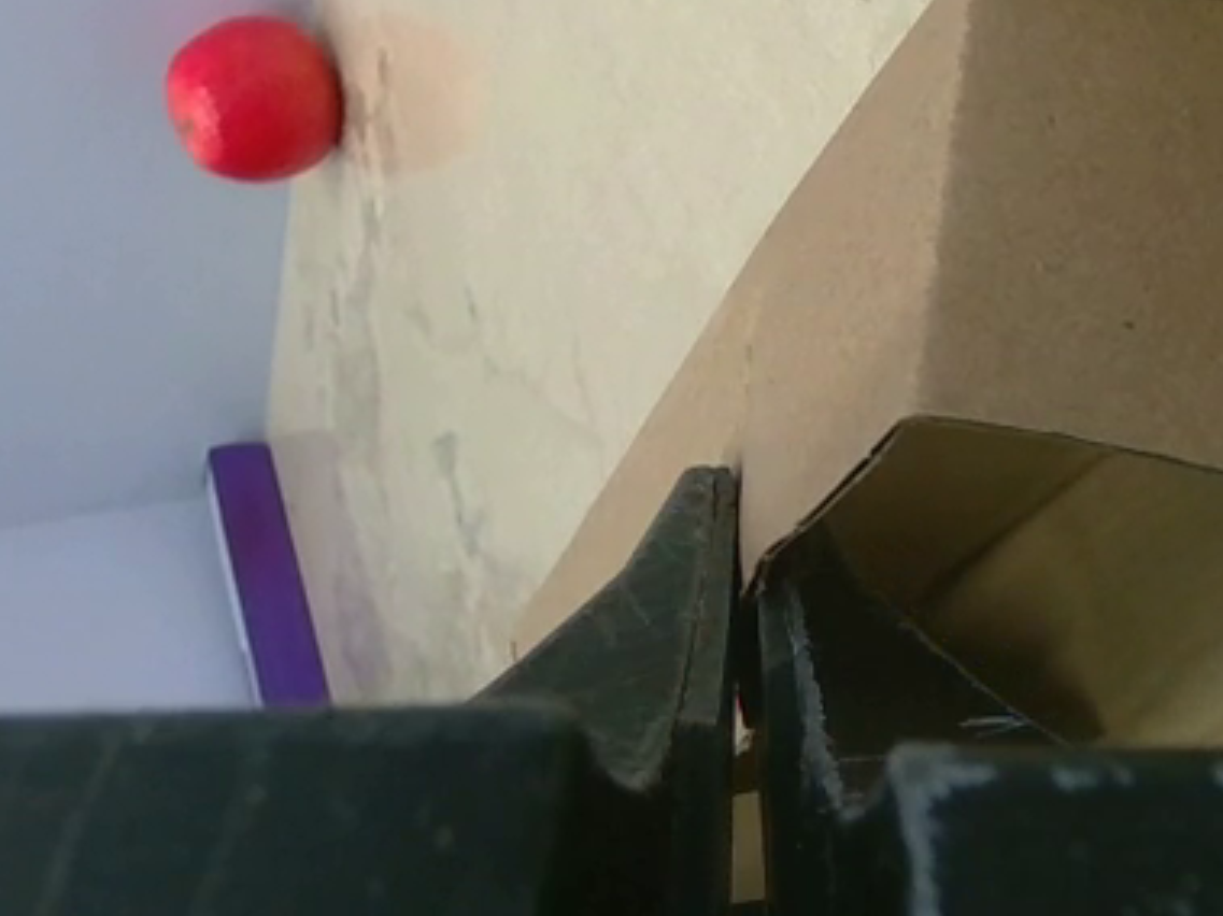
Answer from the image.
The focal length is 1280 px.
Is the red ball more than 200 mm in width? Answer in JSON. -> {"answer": false}
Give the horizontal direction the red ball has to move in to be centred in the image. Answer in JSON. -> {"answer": "right"}
